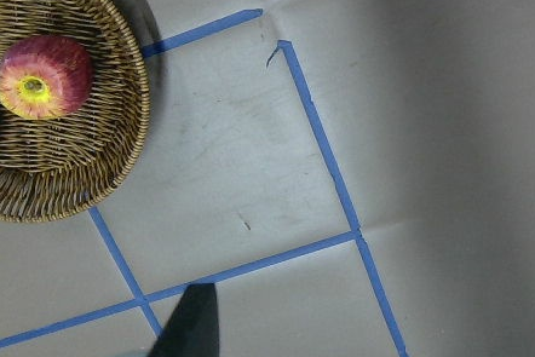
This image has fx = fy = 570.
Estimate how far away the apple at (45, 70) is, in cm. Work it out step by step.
Physical size: about 6.5 cm
Edge pixels: (45, 35), (45, 117)
Apparent size = 117 - 35 = 82 px
Depth = focal length * physical size / apparent size = 570 * 6.5 / 82 = 45.2 cm
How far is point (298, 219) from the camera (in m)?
0.561
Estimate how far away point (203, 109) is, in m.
0.524
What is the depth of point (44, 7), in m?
0.486
